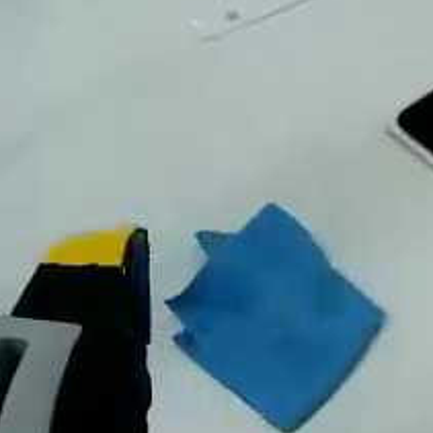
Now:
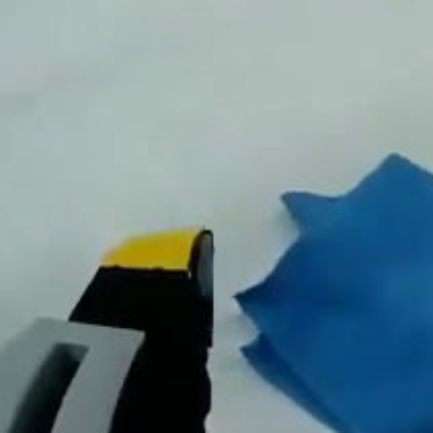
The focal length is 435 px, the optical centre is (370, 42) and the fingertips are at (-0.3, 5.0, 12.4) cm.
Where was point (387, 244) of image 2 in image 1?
[266, 269]
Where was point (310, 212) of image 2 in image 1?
[213, 245]
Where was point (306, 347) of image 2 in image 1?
[215, 339]
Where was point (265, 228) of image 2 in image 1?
[185, 257]
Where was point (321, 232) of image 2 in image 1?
[220, 259]
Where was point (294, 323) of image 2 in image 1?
[206, 321]
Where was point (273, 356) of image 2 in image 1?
[194, 344]
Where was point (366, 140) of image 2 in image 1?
[258, 190]
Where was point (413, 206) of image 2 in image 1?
[282, 242]
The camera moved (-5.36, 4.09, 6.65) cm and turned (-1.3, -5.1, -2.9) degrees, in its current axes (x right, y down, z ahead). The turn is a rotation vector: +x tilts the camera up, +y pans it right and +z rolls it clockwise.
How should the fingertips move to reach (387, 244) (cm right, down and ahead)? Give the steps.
Match in image 1: (266, 269)
Lens distortion: too large to triangulate
Depth ≈ 15.8 cm
Right of the camera ≈ 0.7 cm
Down from the camera ≈ 7.9 cm
From the fingertips = (right, down, depth) − fingertips = (0.7, 7.9, 15.8) − (-0.3, 5.0, 12.4) = (1.0, 2.9, 3.4) cm
Between the fingers? no
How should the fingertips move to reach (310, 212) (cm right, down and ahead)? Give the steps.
Match in image 1: (213, 245)
Lens distortion: too large to triangulate
Depth ≈ 17.3 cm
Right of the camera ≈ -2.5 cm
Down from the camera ≈ 7.2 cm
From the fingertips = (right, down, depth) − fingertips = (-2.5, 7.2, 17.3) − (-0.3, 5.0, 12.4) = (-2.2, 2.2, 4.9) cm
Between the fingers? no
